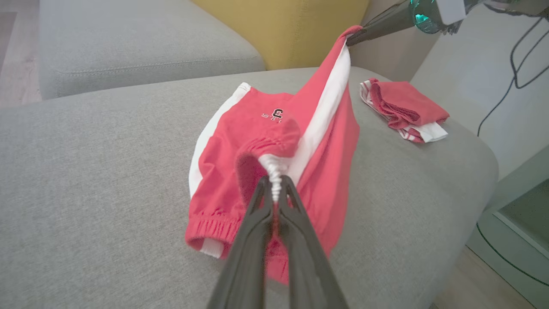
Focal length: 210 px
is the spot at (309, 15) more distant from the lens than the spot at (85, 83)
yep
is the spot at (494, 60) more distant from the lens than the spot at (122, 48)
yep
what depth is the yellow cushion located at (283, 30) at
In mm, please. Reply in plain English.
The yellow cushion located at (283, 30) is at a depth of 626 mm.
Depth to the spot at (308, 65), please. In mm, please. Reply in plain English.
Seen from the camera, the spot at (308, 65) lies at a depth of 700 mm.
Between the yellow cushion located at (283, 30) and the spot at (122, 48), how far is it, in mm? Reply in plain English.
As the crow flies, the spot at (122, 48) to the yellow cushion located at (283, 30) is 430 mm.
Distance of the spot at (397, 62) from the lens, in mm? Reply in plain English.
The z-distance from the camera to the spot at (397, 62) is 700 mm.
Camera distance of the spot at (250, 15), in mm? Reply in plain English.
From the lens, the spot at (250, 15) is about 710 mm away.
